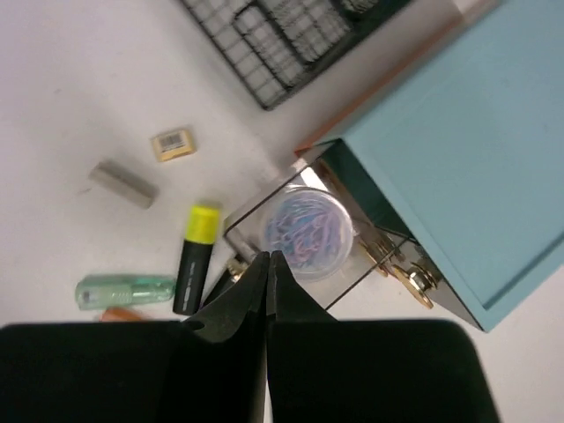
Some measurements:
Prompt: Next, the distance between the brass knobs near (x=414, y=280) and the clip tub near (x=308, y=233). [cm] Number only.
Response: 8.9

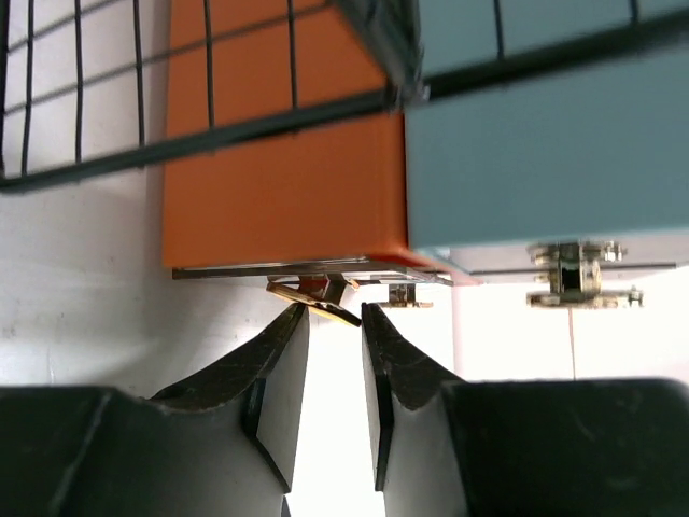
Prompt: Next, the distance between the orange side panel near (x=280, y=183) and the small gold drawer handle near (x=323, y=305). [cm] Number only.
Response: 4.9

